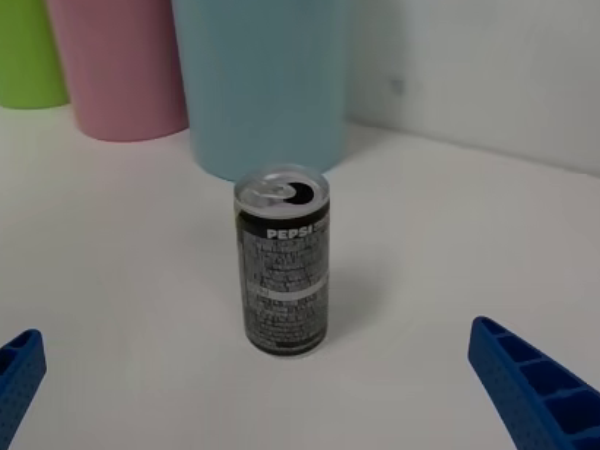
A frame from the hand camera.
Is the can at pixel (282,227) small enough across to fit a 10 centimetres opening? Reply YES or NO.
YES

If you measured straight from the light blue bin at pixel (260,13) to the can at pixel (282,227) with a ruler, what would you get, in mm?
210 millimetres

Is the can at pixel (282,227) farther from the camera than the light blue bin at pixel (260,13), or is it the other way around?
the light blue bin

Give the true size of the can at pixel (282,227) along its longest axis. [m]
0.111 metres

